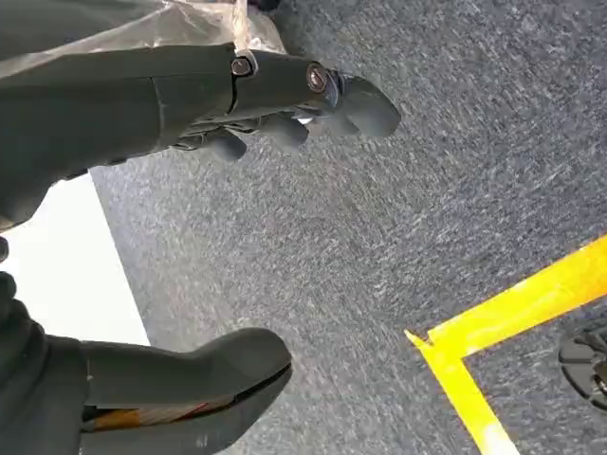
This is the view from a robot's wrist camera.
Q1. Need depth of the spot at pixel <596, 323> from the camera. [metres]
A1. around 0.539 m

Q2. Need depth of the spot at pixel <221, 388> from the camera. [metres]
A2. around 0.263 m

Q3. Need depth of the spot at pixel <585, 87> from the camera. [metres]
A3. around 0.525 m

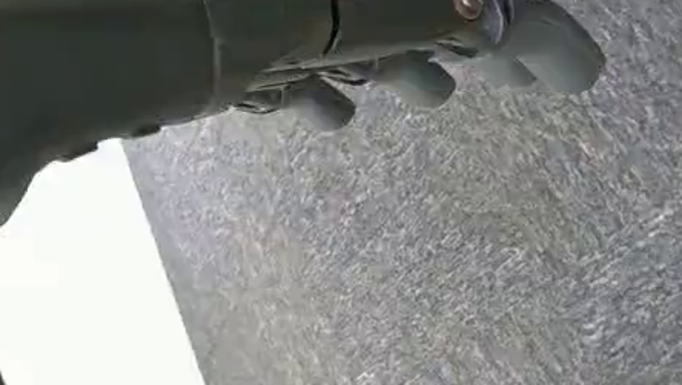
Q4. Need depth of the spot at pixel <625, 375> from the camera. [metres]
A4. around 0.702 m

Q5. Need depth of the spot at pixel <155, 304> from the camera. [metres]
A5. around 1.864 m

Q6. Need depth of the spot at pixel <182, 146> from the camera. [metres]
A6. around 1.679 m

